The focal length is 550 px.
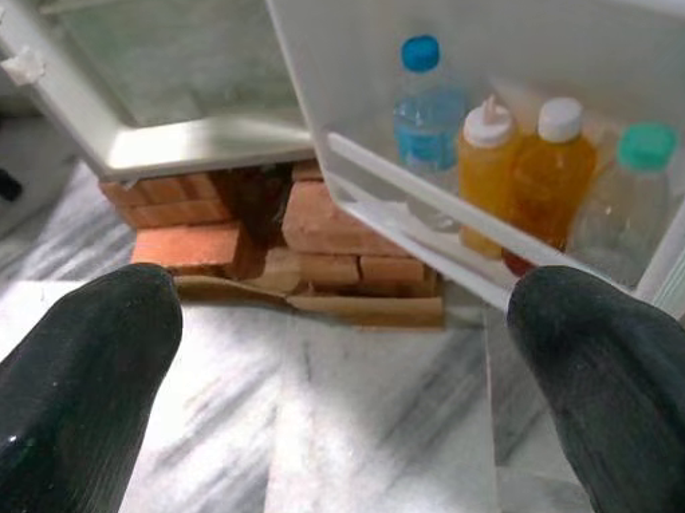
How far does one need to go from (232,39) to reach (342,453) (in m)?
0.61

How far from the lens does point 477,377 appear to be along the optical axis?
823 mm

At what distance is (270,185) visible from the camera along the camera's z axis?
1079 millimetres

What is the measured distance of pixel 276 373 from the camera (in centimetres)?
88.0

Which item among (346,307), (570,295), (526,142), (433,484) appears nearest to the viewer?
(570,295)

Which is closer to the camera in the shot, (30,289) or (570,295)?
(570,295)

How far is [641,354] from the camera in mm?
69

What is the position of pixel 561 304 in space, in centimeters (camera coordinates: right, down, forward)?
(3.4, 0.8, 8.7)

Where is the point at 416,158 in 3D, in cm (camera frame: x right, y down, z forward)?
(6.8, -9.2, 51.9)

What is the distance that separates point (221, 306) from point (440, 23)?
2.188 feet

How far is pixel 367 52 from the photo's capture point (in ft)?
1.65

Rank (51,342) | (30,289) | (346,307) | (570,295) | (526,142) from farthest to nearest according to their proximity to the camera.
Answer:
(30,289), (346,307), (526,142), (570,295), (51,342)

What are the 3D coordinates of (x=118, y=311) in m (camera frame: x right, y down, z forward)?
(-0.032, 0.008, 0.075)

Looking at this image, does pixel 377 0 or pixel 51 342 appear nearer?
pixel 51 342

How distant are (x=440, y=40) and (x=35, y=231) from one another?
104.9 cm

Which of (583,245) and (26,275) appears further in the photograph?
(26,275)

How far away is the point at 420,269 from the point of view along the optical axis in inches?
31.88

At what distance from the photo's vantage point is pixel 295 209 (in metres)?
0.80

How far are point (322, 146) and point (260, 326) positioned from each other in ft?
1.44

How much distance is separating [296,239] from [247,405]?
28.3cm

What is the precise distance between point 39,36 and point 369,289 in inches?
23.12

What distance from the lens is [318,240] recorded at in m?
0.79

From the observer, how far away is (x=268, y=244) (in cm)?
100.8
